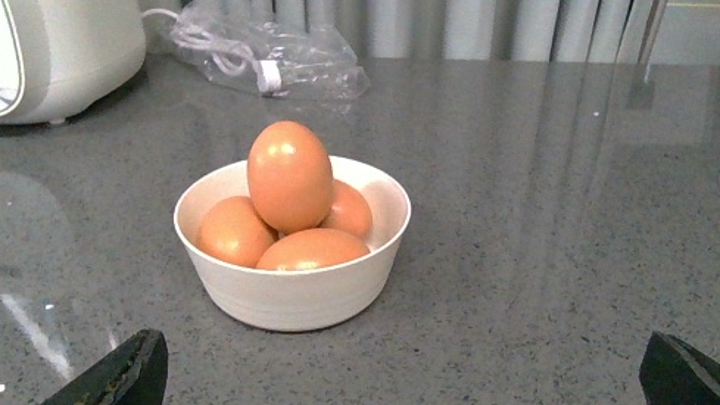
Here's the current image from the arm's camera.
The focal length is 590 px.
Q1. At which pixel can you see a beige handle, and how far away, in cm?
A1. not in this picture

